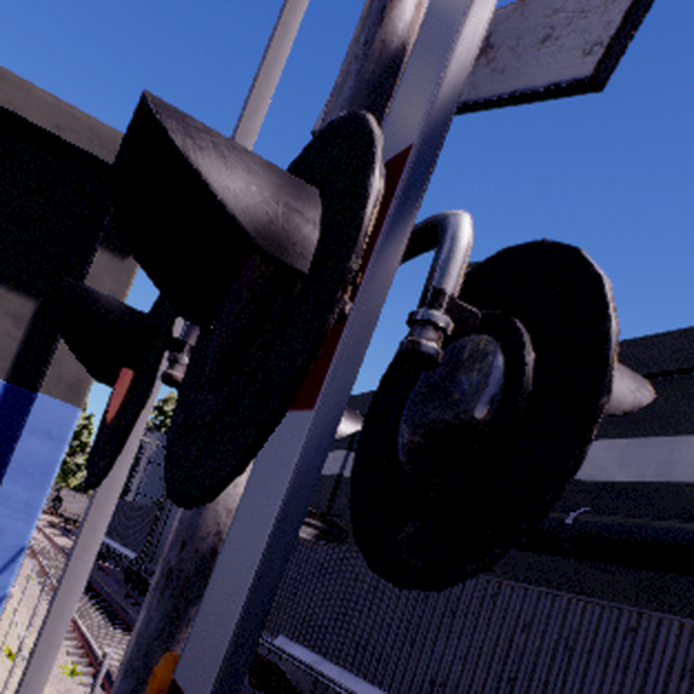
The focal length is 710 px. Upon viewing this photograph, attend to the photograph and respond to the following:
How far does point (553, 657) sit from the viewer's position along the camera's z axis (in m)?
9.44

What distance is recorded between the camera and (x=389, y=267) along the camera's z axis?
1.56 metres

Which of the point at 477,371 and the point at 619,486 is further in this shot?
the point at 619,486

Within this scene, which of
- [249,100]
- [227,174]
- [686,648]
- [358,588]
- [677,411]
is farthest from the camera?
[677,411]

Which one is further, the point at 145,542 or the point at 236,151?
the point at 145,542

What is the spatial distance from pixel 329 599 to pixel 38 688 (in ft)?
35.3

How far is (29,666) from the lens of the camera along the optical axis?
4.77 meters

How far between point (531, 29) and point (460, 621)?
1087cm

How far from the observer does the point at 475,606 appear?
437 inches

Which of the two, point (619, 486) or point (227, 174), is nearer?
point (227, 174)

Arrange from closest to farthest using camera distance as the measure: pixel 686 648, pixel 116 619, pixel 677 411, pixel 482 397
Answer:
pixel 482 397 < pixel 686 648 < pixel 677 411 < pixel 116 619

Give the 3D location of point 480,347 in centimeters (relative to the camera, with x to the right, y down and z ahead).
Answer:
(26, 1, 149)

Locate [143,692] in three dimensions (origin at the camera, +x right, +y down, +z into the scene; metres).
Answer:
(-0.50, 0.85, 1.59)

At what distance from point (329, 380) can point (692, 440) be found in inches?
614

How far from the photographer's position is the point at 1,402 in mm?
14195

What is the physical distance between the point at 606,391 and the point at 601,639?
29.8 feet

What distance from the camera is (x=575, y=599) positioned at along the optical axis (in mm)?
9648

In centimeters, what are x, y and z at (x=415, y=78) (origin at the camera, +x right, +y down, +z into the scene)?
(15, -61, 181)

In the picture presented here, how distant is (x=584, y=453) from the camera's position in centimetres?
117

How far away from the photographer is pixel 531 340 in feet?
4.61

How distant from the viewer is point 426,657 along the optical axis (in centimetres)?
1146

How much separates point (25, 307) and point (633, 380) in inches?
600

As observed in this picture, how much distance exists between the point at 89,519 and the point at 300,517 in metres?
4.32
